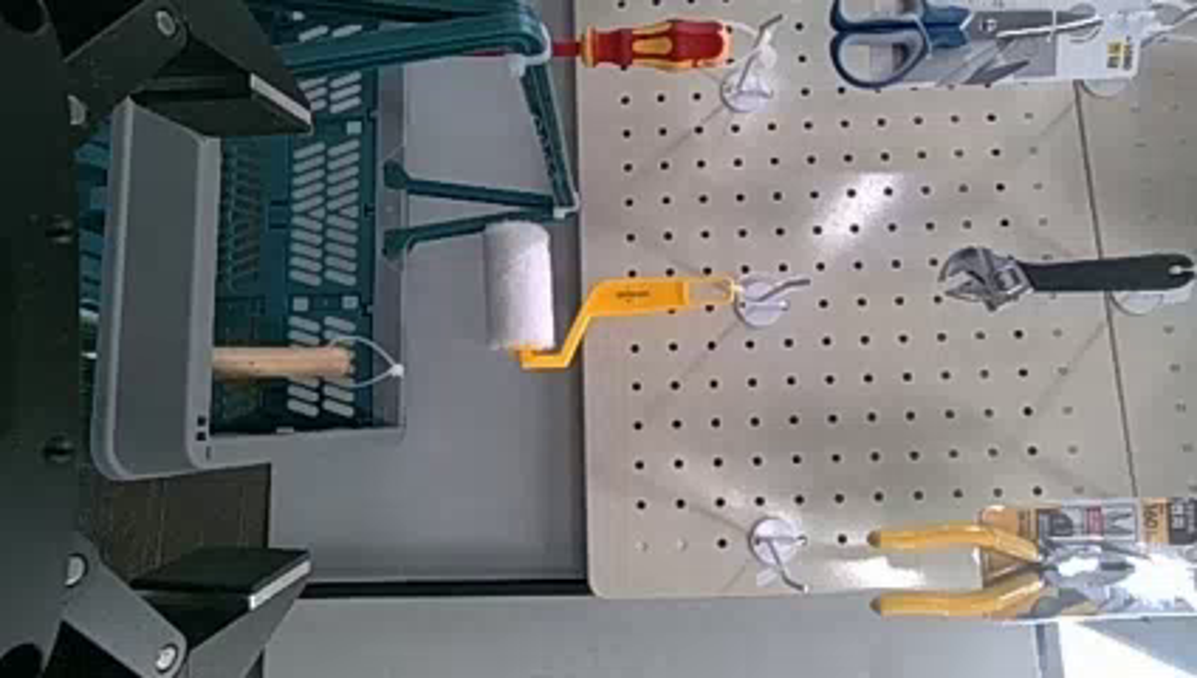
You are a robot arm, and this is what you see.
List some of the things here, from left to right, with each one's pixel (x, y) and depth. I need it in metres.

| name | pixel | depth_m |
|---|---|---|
| wooden handle tool | [227, 363] | 0.323 |
| white paint roller | [518, 261] | 0.375 |
| red yellow screwdriver | [670, 43] | 0.412 |
| white hook | [746, 88] | 0.488 |
| white hook | [760, 298] | 0.463 |
| beige pegboard | [876, 399] | 0.453 |
| yellow pliers | [1040, 572] | 0.358 |
| beige pegboard | [1141, 142] | 0.472 |

